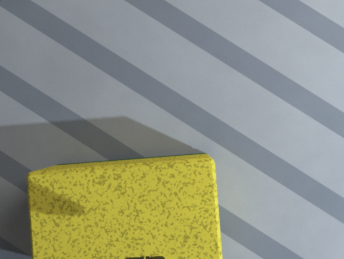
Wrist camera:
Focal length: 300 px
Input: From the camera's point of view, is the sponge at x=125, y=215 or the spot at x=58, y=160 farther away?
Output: the spot at x=58, y=160
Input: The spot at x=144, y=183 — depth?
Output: about 171 millimetres
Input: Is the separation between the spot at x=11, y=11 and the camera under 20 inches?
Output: yes
